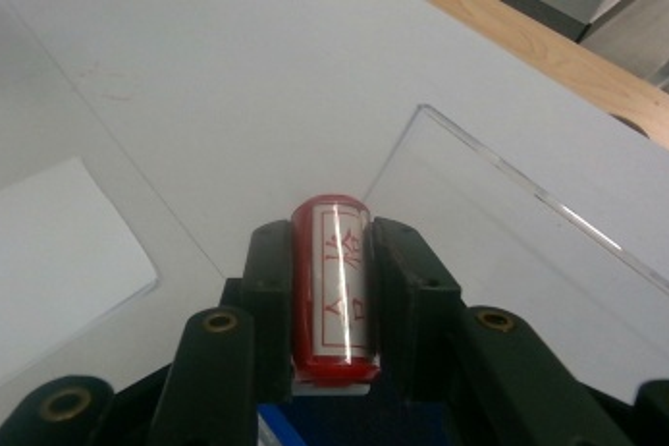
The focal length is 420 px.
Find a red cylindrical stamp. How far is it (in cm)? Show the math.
Pixel: (332, 352)
Opposite edges: (327, 195), (336, 384)
Span in the image = sqrt((336 - 327)^2 + (384 - 195)^2) = 189 px
Real span: about 4.1 cm
Distance from the camera = focal length * real span / span in the image = 420 * 4.1 / 189 = 9.1 cm
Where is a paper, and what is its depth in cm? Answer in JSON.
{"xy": [10, 273], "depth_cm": 21.8}
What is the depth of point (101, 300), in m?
0.213
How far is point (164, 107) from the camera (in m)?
0.290
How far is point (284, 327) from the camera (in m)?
0.076
